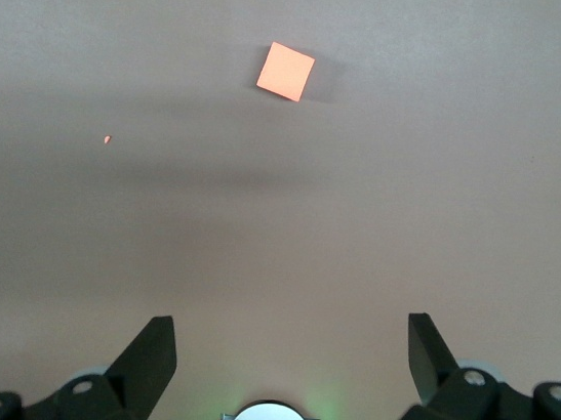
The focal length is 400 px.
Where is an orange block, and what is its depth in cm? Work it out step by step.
Location: (285, 72)
Edges: (276, 93), (294, 51)
Span in pixels = √((294 - 276)² + (93 - 51)²) = 46 px
True span ≈ 6.0 cm
Distance = focal length × true span / span in pixels = 400 × 6.0 / 46 = 52.2 cm
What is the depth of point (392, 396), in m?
0.733
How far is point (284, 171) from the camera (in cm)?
62.0
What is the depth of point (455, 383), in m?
0.103
